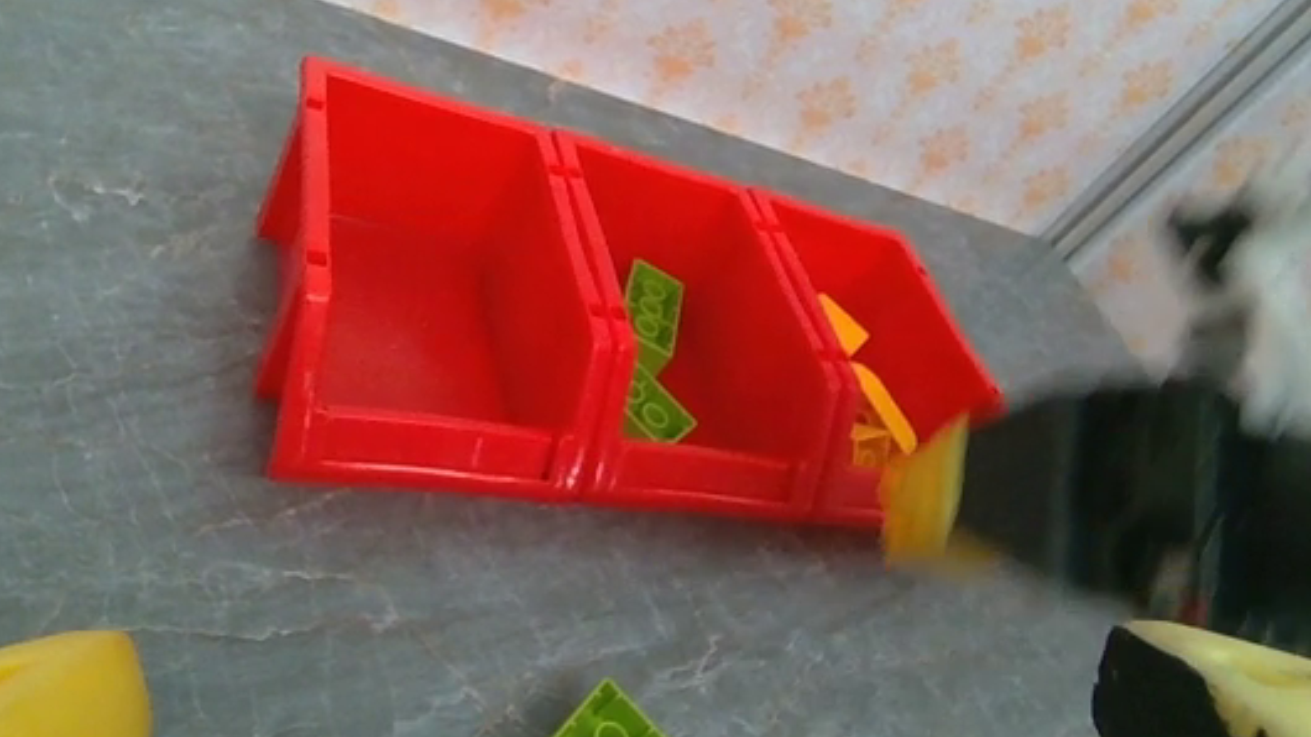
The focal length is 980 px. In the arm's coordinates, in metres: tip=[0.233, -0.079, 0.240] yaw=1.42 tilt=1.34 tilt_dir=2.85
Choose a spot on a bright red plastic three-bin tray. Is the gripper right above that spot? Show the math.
Bright red plastic three-bin tray: at (451, 345)
Spot straight below the gripper: below the picture
Offset right in the picture ≈ 0.040 m
Offset up in the picture ≈ 0.280 m
Picture right, in the arm's axes = (cos(yaw), sin(yaw)) = (cos(1.42), sin(1.42)) = (0.150, 0.989)
Picture up, in the arm's axes = (-sin(yaw), cos(yaw)) = (-0.989, 0.150)
Move = offset right * picture right + offset up * picture up = 0.040 * (0.150, 0.989) + 0.280 * (-0.989, 0.150) = (-0.271, 0.082) m
Goal = tip + move = (0.233, -0.079) + (-0.271, 0.082) = (-0.038, 0.003) m
Distance to move = sqrt((-0.271)^2 + 0.082^2) = 0.283 m
Lined up (within 0.02 m)? 0.283 >= 0.02, so no
